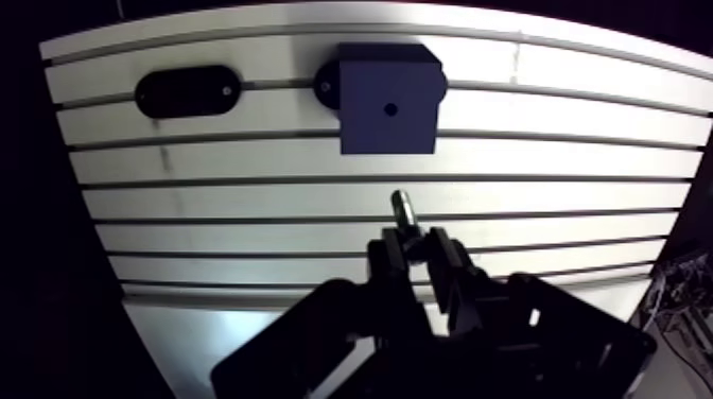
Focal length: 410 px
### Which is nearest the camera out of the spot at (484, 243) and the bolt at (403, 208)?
The bolt at (403, 208).

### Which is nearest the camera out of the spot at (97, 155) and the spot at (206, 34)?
The spot at (206, 34).

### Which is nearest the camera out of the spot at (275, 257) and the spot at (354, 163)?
The spot at (354, 163).

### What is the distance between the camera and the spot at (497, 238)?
Approximately 45.7 cm.

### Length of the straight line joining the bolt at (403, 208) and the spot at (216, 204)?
Approximately 27.8 cm.

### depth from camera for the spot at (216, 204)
Approximately 42.2 cm.

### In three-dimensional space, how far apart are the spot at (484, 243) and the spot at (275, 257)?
Approximately 24.6 cm.

